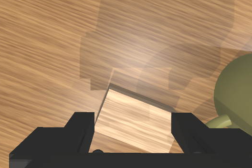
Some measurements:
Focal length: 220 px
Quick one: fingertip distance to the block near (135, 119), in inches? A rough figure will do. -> The fingertips are 1 inch from the block near (135, 119).
